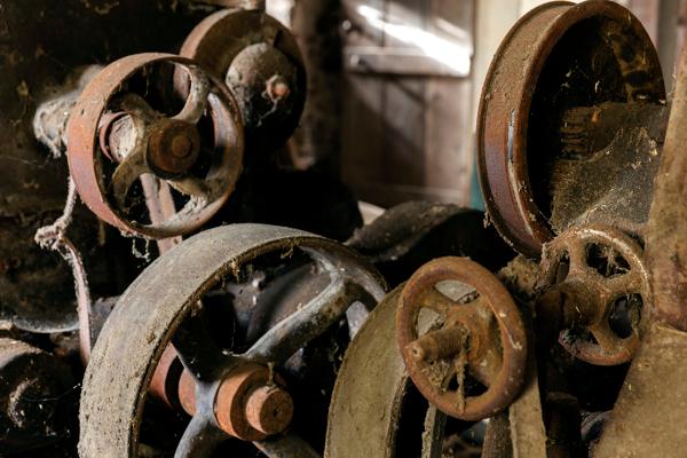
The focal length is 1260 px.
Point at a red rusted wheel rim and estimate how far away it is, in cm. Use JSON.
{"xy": [97, 158], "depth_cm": 181.5}
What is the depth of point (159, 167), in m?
1.84
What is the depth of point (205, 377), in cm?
172.3
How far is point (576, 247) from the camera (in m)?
1.49
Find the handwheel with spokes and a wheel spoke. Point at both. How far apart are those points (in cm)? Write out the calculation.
Handwheel with spokes: at (155, 144), depth ≈ 182.8 cm
Wheel spoke: at (308, 322), depth ≈ 178.5 cm
Offset in the image plane ≈ 34.0 cm
Depth offset = 182.8 − 178.5 = 4.3 cm
Straight-line distance = √(offset in the image plane² + depth offset²) = √(34.0² + 4.3²) = 34.3 cm
